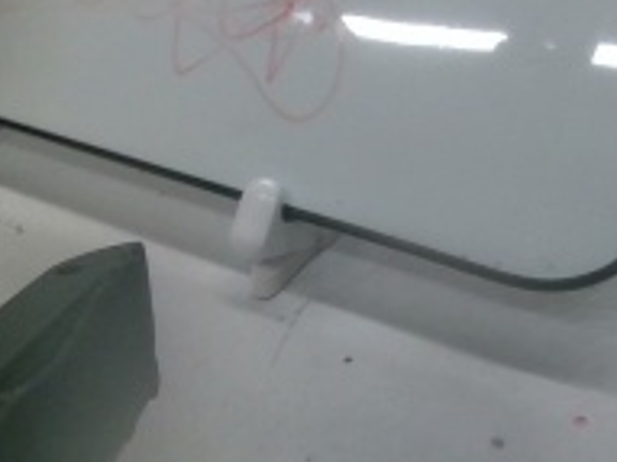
which one is more distant the spot at pixel (415, 282) or the spot at pixel (11, 344) -> The spot at pixel (415, 282).
is the spot at pixel (612, 153) closer than 23 cm to the camera
(Y/N) -> Y.
How far into the scene is the spot at pixel (360, 411), counting from the camera? In centimeters, please. -> 17.9 cm.
Distance of the spot at pixel (579, 21) from the lens? In centimeters, please. -> 16.7 cm.
Estimate the camera's range to the spot at pixel (337, 266). In centimeters, please. -> 22.3 cm.
